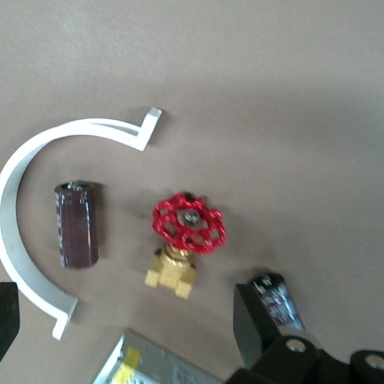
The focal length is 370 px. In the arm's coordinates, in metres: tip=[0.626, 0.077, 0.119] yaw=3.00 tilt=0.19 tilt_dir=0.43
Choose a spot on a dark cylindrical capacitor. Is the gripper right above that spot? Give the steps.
Dark cylindrical capacitor: pixel (75, 225)
Where the gripper would land: (152, 237)
Offset right in the image: about -0.059 m
Offset up in the image: about 0.001 m
Image right, in the arm's axes = (cos(yaw), sin(yaw)) = (cos(3.00), sin(3.00)) = (-0.990, 0.141)
Image up, in the arm's axes = (-sin(yaw), cos(yaw)) = (-0.141, -0.990)
Move = offset right * image right + offset up * image up = -0.059 * (-0.990, 0.141) + 0.001 * (-0.141, -0.990) = (0.058, -0.009) m
Target = tip + move = (0.626, 0.077) + (0.058, -0.009) = (0.684, 0.068) m
Length of the move = sqrt(0.058^2 + (-0.009)^2) = 0.059 m
Lined up (within 0.02 m)? 0.059 >= 0.02, so no
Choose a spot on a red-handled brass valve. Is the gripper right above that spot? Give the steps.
Red-handled brass valve: pixel (189, 225)
Where the gripper would land: (152, 237)
Offset right in the image: about 0.023 m
Offset up in the image: about 0.006 m
Image right, in the arm's axes = (cos(yaw), sin(yaw)) = (cos(3.00), sin(3.00)) = (-0.990, 0.141)
Image up, in the arm's axes = (-sin(yaw), cos(yaw)) = (-0.141, -0.990)
Move = offset right * image right + offset up * image up = 0.023 * (-0.990, 0.141) + 0.006 * (-0.141, -0.990) = (-0.024, -0.003) m
Target = tip + move = (0.626, 0.077) + (-0.024, -0.003) = (0.602, 0.074) m
Length of the move = sqrt((-0.024)^2 + (-0.003)^2) = 0.024 m
Lined up (within 0.02 m)? 0.024 >= 0.02, so no
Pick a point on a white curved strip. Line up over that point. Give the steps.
White curved strip: pixel (6, 217)
Where the gripper would land: (152, 237)
Offset right in the image: about -0.122 m
Offset up in the image: about -0.001 m
Image right, in the arm's axes = (cos(yaw), sin(yaw)) = (cos(3.00), sin(3.00)) = (-0.990, 0.141)
Image up, in the arm's axes = (-sin(yaw), cos(yaw)) = (-0.141, -0.990)
Move = offset right * image right + offset up * image up = -0.122 * (-0.990, 0.141) + (-0.001) * (-0.141, -0.990) = (0.121, -0.016) m
Target = tip + move = (0.626, 0.077) + (0.121, -0.016) = (0.747, 0.061) m
Length of the move = sqrt(0.121^2 + (-0.016)^2) = 0.122 m
Already lined up (within 0.02 m)? 0.122 >= 0.02, so no
